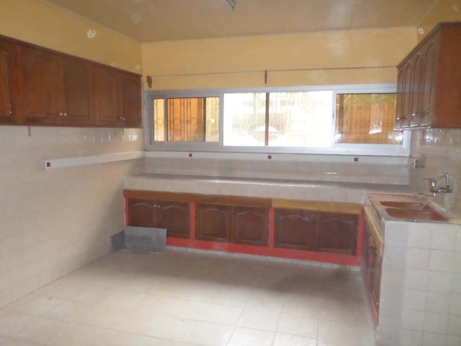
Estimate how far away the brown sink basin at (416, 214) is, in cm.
254.6
